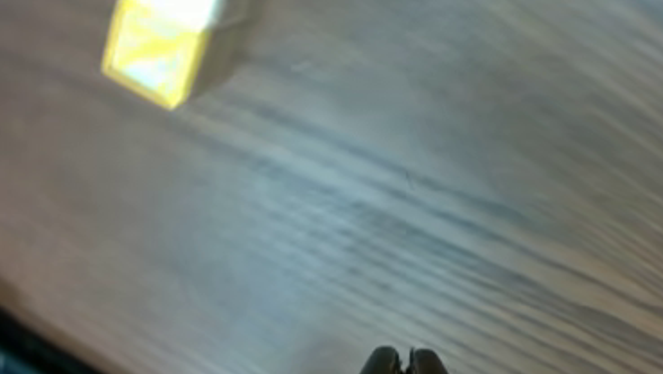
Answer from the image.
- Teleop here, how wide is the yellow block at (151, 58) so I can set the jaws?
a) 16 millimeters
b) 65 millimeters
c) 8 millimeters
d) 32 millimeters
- d
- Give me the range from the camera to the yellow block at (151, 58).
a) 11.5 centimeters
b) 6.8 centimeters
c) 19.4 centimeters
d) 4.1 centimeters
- c
